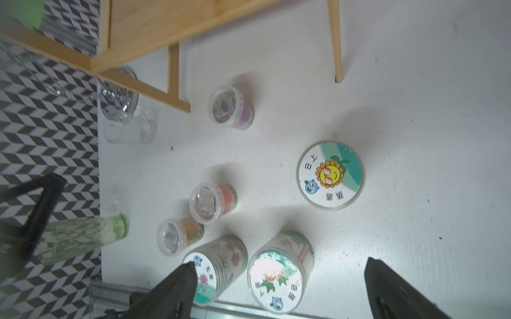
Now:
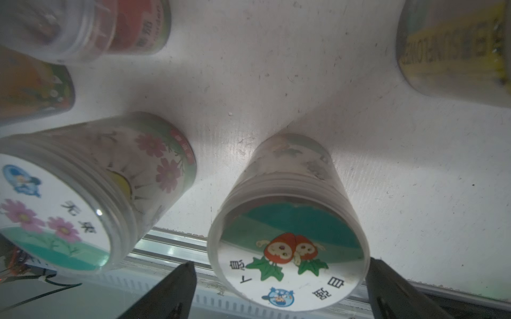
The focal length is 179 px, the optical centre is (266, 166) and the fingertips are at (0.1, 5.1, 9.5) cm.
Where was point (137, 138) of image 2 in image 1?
[225, 244]
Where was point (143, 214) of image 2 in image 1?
[227, 274]
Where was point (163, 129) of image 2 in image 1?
[234, 240]
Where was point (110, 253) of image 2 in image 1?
[216, 290]
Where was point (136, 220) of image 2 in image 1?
[224, 275]
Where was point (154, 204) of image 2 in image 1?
[230, 270]
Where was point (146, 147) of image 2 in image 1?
[228, 247]
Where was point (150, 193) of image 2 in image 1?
[228, 265]
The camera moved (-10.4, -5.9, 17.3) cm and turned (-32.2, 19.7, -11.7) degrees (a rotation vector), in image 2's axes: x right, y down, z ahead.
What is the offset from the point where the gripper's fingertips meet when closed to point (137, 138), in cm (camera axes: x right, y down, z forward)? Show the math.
Same point in image 1: (225, 244)
Lens distortion: small, but non-square pixels can throw off triangulation
Depth by eye ≈ 12.5 cm
Right of the camera ≈ -9.1 cm
Down from the camera ≈ -1.8 cm
From the fingertips = (right, down, depth) − fingertips = (-9.1, -1.8, 12.5) − (0.1, 5.1, 9.5) = (-9.2, -6.9, 3.0) cm
Would closing now pinch that exact spot? no
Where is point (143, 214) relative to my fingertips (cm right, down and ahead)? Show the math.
Same point in image 1: (227, 274)
Lens distortion: small, but non-square pixels can throw off triangulation
Depth by eye ≈ 10.9 cm
Right of the camera ≈ -7.6 cm
Down from the camera ≈ 2.7 cm
From the fingertips = (right, down, depth) − fingertips = (-7.6, 2.7, 10.9) − (0.1, 5.1, 9.5) = (-7.7, -2.4, 1.4) cm
Would closing now pinch that exact spot? no
